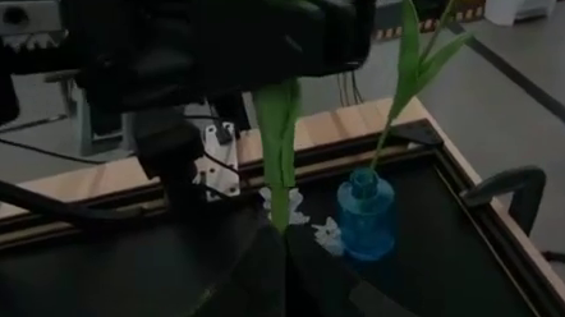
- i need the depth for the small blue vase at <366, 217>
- 460 millimeters.
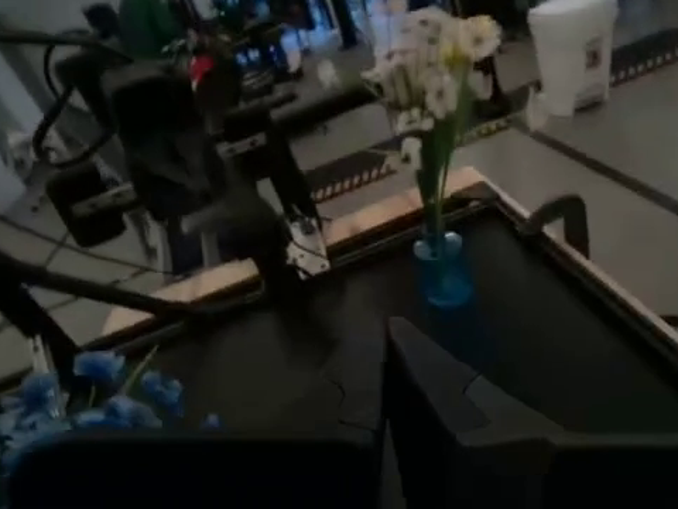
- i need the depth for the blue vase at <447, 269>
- 575 millimeters.
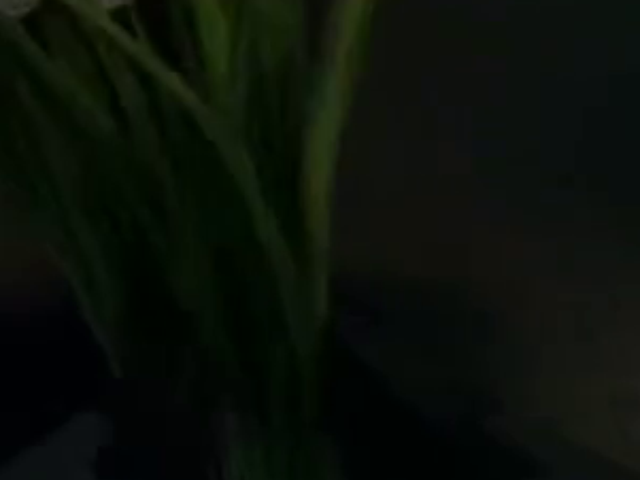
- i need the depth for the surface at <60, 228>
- 94 millimeters.
